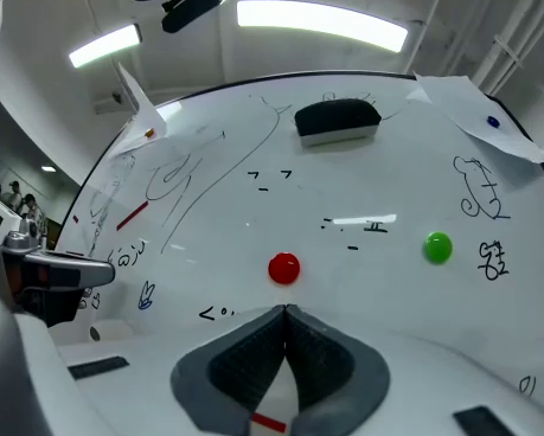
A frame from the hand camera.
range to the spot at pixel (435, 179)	16.6 centimetres
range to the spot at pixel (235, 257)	18.8 centimetres
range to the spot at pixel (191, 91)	221.5 centimetres
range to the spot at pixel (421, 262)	13.5 centimetres
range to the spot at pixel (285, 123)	27.6 centimetres
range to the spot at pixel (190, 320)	16.8 centimetres
